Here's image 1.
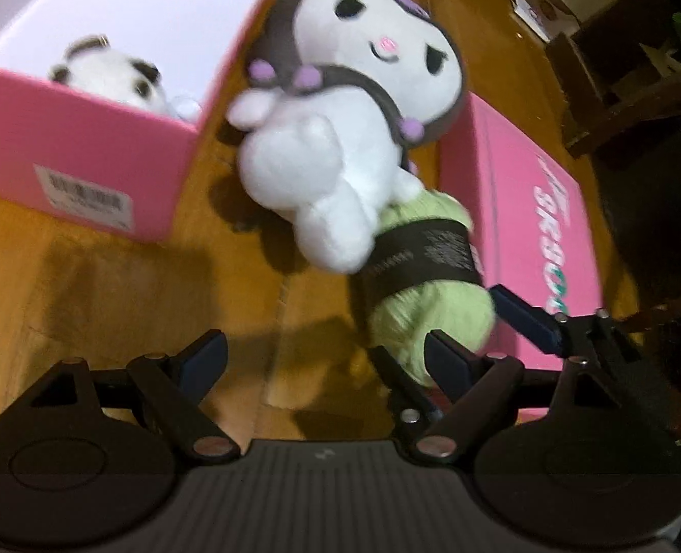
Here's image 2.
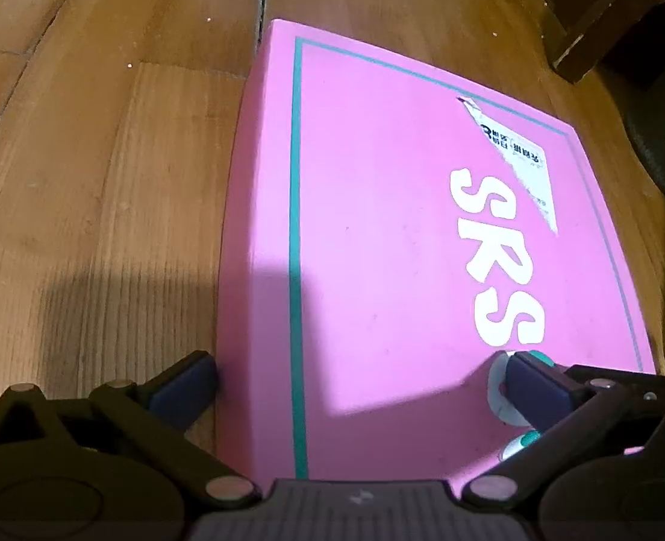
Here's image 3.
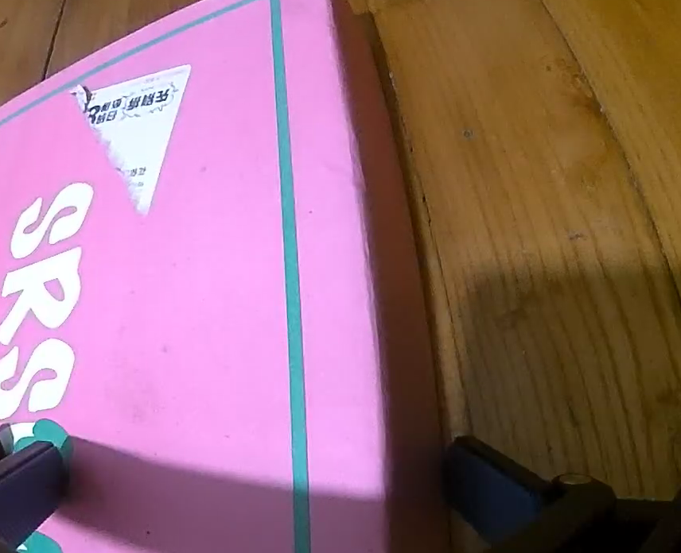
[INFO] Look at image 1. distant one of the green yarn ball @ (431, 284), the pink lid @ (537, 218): pink lid
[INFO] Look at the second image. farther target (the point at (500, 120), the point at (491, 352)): point at (500, 120)
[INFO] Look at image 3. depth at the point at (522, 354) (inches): 5.9
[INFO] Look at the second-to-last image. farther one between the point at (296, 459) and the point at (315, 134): point at (315, 134)
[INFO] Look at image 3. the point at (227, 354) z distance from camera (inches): 4.6
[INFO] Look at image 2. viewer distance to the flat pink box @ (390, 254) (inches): 6.0
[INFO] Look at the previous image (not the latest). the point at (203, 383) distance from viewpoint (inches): 5.1
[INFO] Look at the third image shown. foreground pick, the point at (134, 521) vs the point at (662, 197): point at (134, 521)
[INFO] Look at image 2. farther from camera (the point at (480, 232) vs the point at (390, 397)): point at (480, 232)
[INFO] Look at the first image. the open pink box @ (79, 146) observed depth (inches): 4.2
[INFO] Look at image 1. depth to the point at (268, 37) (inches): 7.8
